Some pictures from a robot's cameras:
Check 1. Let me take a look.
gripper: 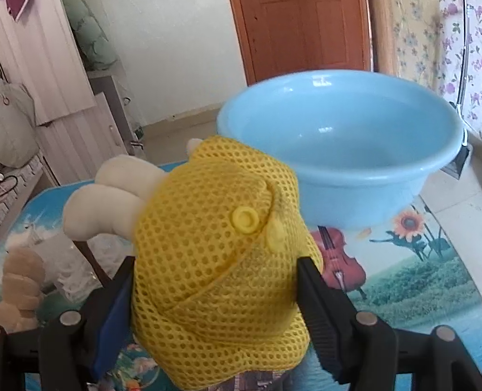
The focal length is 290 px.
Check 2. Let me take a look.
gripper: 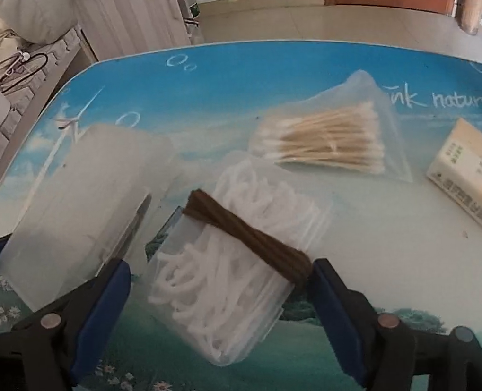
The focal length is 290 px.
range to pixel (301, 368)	4.1 inches
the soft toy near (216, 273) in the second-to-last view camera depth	3.5 inches
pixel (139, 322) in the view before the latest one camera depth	3.6 inches
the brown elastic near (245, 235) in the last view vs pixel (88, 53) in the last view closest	the brown elastic near (245, 235) in the last view
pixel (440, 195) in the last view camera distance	5.3 inches
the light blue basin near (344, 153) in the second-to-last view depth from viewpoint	13.7 inches
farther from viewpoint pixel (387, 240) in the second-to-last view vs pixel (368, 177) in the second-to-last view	pixel (387, 240) in the second-to-last view
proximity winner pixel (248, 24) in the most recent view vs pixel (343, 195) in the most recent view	pixel (343, 195) in the most recent view
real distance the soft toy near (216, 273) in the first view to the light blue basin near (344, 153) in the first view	11.9 inches
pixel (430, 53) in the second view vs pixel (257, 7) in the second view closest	pixel (430, 53) in the second view
